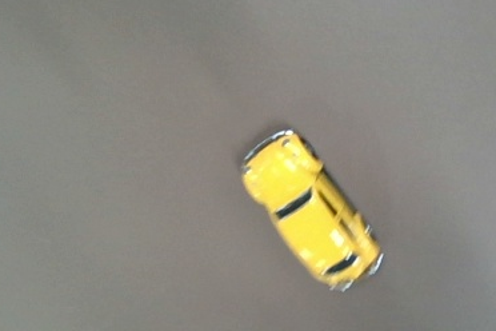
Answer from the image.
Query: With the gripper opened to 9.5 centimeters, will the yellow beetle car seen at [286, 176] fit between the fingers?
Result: yep
